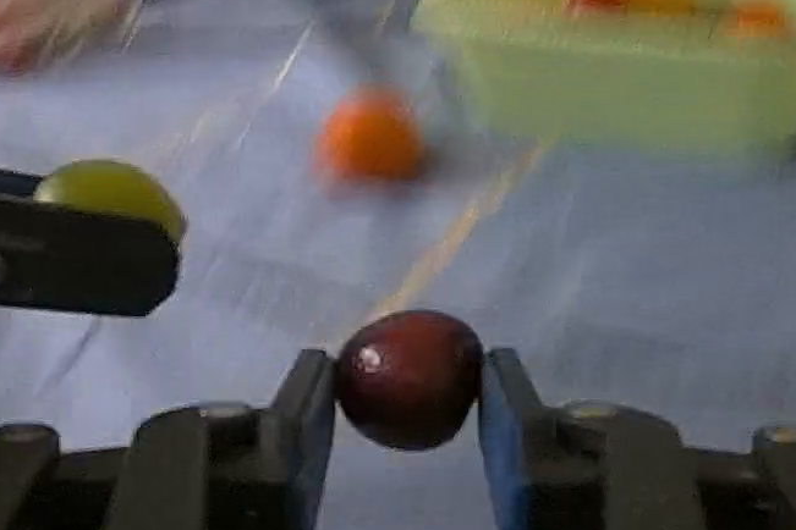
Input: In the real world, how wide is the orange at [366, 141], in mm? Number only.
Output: 34
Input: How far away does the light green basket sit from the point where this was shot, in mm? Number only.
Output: 334
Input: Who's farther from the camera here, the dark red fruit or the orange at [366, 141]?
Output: orange
